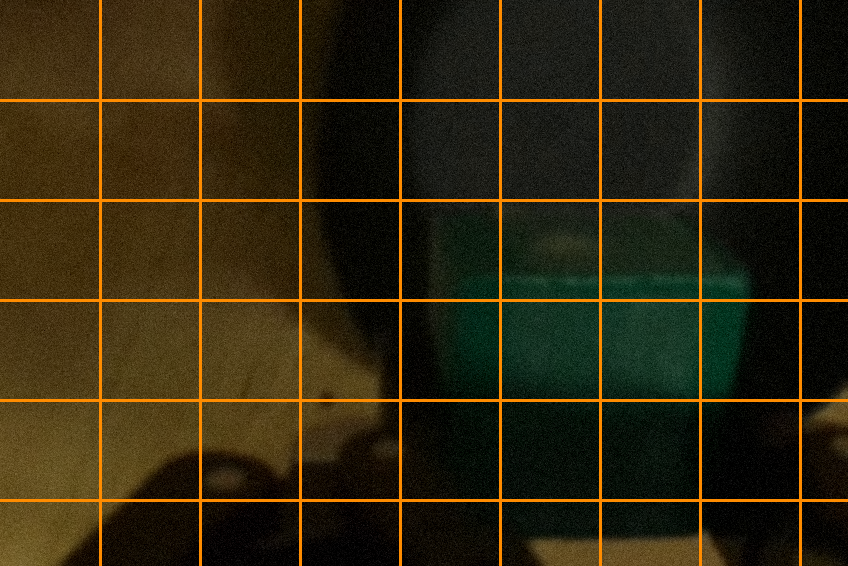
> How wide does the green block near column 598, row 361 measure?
4.0 centimeters
